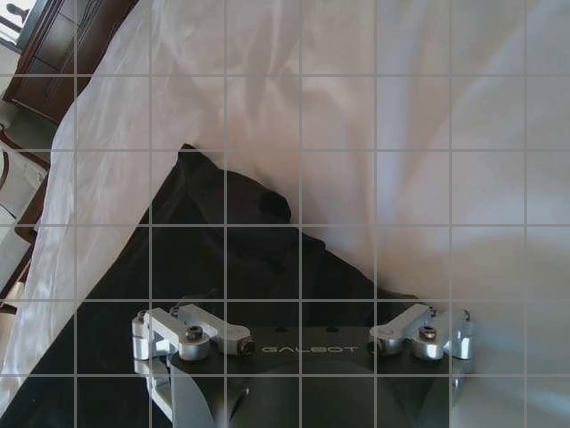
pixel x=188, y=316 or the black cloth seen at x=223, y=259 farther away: the black cloth seen at x=223, y=259
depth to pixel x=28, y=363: 553 mm
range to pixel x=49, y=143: 2757 mm
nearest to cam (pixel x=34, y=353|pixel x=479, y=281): pixel x=479, y=281
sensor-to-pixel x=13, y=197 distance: 3217 mm
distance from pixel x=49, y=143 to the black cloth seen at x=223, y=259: 3129 mm
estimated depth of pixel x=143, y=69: 716 mm
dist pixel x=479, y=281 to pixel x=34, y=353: 648 mm
